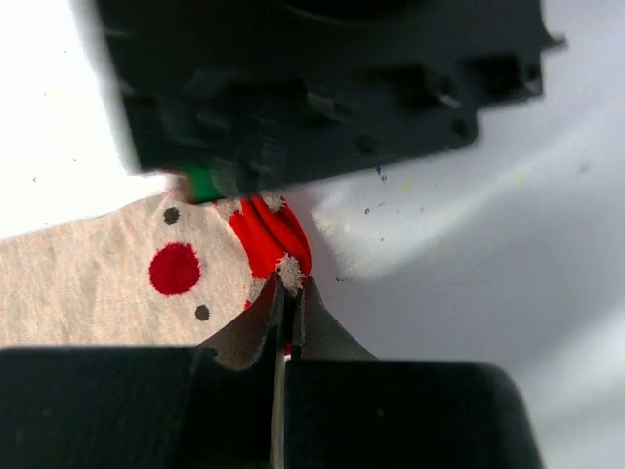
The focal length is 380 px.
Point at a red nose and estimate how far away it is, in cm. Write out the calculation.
Position in the image: (174, 268)
Edges: (174, 243), (174, 294)
Size in pixels = 294 - 243 = 51 px
Physical size ≈ 2.2 cm
Distance = focal length · physical size / size in pixels = 380 · 2.2 / 51 = 16.4 cm
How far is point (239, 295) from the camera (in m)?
0.163
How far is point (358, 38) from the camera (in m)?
0.054
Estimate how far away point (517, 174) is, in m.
0.152
